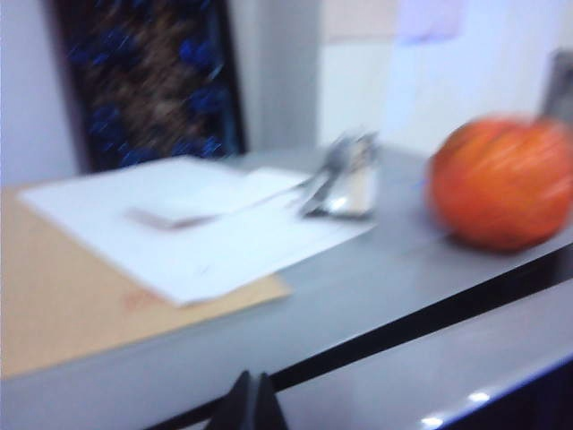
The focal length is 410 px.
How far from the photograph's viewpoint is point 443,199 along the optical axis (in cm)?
22.1

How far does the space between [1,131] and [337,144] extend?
18.39 inches

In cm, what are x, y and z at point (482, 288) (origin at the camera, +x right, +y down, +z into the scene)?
(9.1, 3.5, 19.8)

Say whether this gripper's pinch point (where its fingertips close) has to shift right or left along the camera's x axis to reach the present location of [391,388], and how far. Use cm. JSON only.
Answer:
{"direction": "right", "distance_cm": 4.0}

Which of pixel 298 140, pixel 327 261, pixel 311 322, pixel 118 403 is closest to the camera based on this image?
pixel 118 403

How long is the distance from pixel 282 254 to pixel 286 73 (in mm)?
498

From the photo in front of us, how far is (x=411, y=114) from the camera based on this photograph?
694mm

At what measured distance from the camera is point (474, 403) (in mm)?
127

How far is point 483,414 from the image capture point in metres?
0.13

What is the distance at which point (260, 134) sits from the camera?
76.8 centimetres

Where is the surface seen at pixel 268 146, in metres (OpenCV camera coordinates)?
(-0.048, -0.129, 0.751)

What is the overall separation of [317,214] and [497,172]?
0.11 m

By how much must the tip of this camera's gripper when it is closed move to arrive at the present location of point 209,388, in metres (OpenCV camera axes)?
(-0.018, 0.017, 0.036)

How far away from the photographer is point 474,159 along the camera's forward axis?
204mm

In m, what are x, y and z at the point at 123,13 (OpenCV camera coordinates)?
(-0.215, -0.255, 0.514)

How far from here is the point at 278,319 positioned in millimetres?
166

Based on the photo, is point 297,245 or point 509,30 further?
point 509,30

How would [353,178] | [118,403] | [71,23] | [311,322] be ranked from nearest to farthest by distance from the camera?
[118,403] < [311,322] < [353,178] < [71,23]

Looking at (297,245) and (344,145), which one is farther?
(344,145)

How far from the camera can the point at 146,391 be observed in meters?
0.13

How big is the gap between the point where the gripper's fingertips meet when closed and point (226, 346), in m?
0.06

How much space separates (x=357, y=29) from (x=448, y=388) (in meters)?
0.56

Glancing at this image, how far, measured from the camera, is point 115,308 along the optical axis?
168mm

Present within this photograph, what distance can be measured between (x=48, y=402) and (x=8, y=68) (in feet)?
1.87

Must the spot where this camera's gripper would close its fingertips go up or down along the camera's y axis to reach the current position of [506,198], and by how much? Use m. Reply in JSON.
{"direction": "up", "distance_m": 0.046}

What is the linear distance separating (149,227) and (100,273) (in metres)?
0.05

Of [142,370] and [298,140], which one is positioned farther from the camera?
[298,140]
